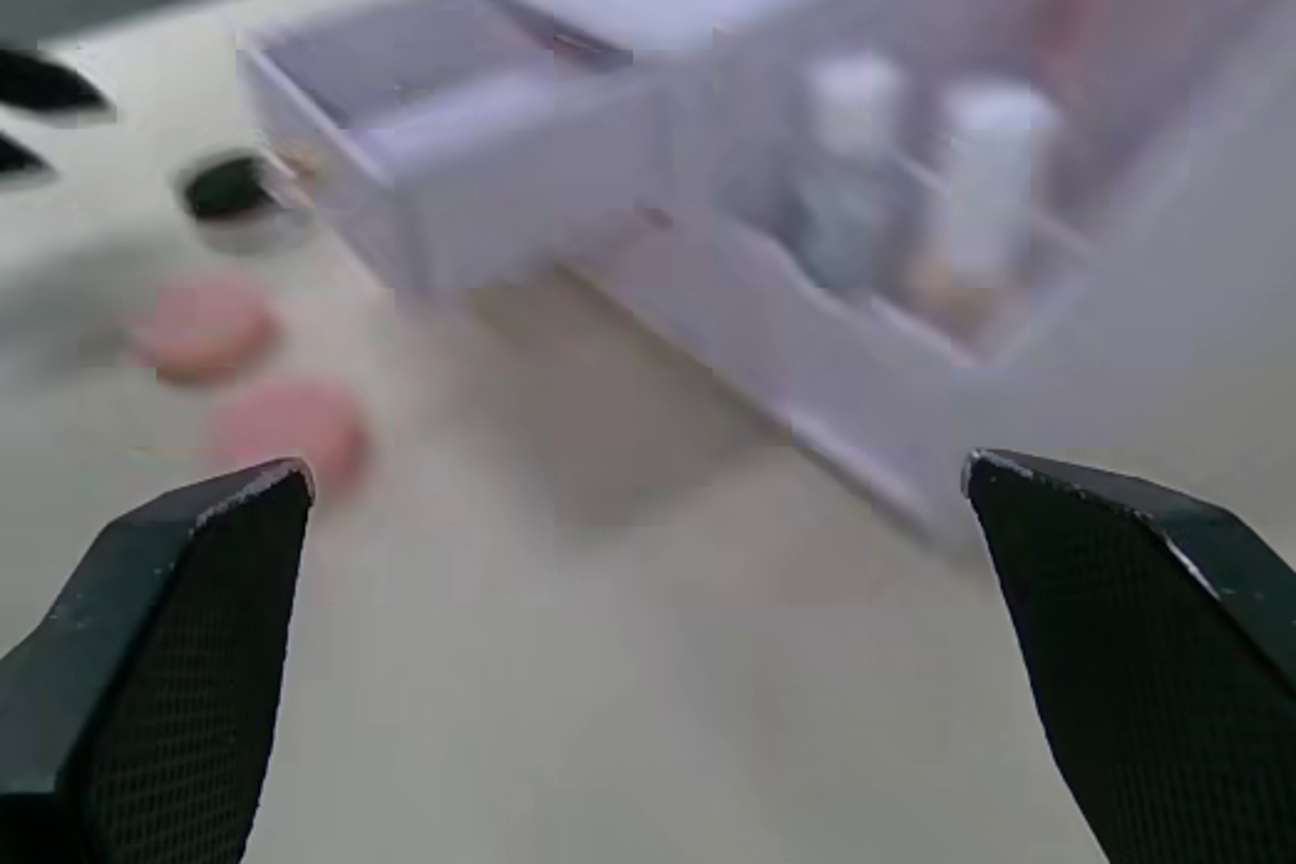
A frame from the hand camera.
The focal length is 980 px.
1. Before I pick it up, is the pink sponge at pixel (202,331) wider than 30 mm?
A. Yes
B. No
A
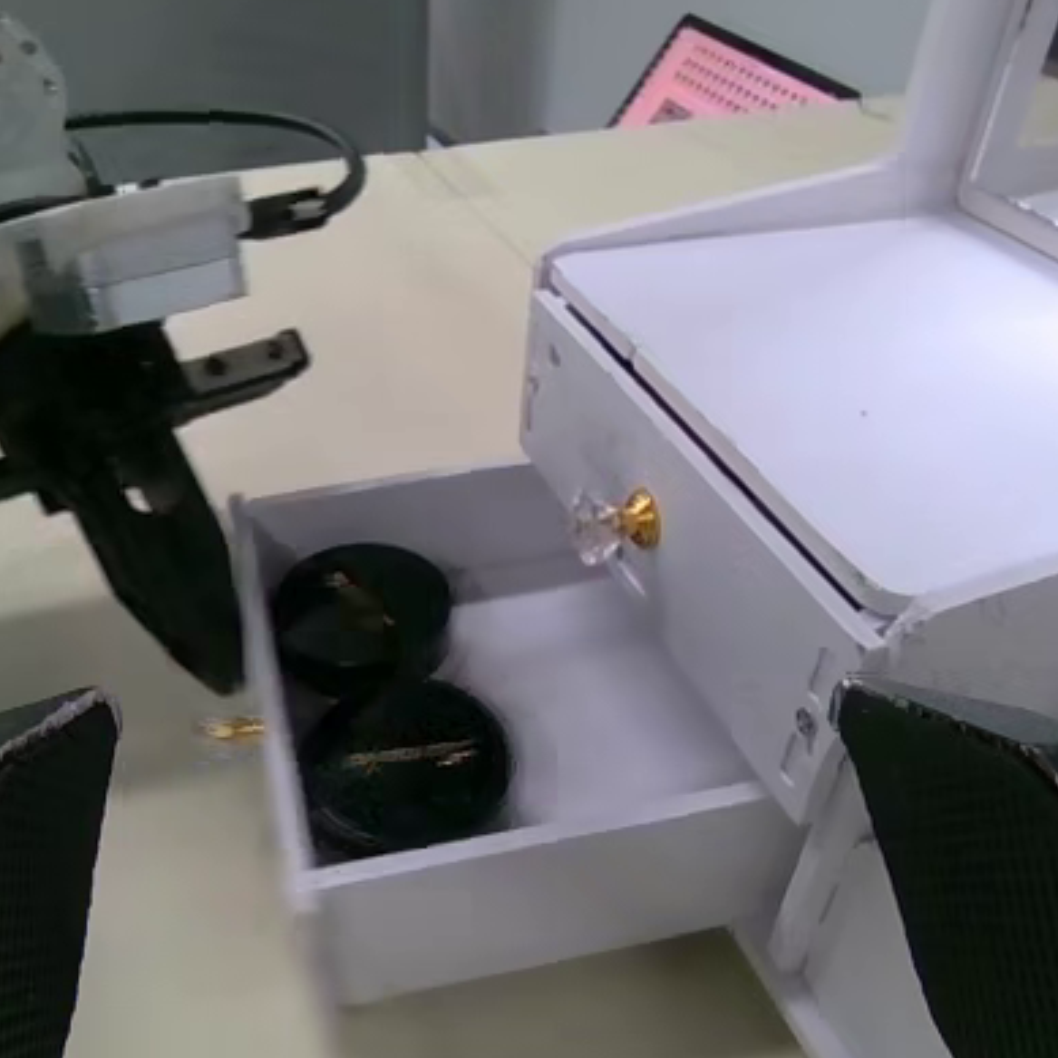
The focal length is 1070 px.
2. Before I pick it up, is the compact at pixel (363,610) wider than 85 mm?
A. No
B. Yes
A
